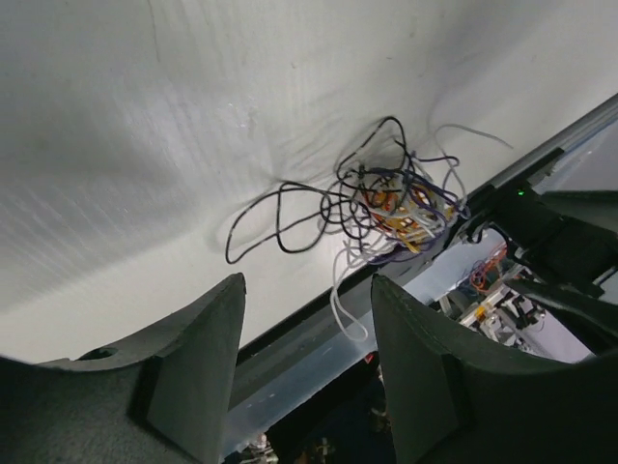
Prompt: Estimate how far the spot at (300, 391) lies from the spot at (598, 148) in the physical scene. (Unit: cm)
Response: 69.0 centimetres.

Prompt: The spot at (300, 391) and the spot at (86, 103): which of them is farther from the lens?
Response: The spot at (300, 391).

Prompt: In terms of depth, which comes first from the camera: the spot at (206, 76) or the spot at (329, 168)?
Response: The spot at (206, 76).

